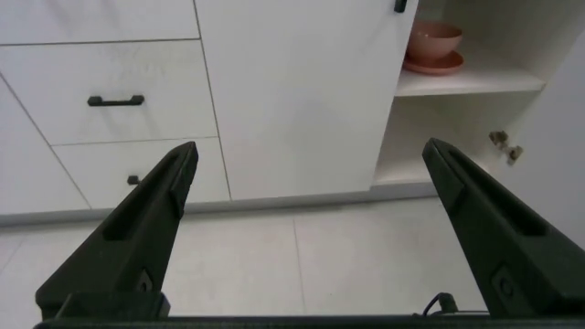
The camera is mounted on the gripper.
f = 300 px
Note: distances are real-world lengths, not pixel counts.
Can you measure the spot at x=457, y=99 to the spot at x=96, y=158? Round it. 1.04 m.
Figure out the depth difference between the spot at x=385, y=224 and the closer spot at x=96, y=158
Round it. 0.19 m.
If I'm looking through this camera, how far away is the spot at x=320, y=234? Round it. 0.84 m.
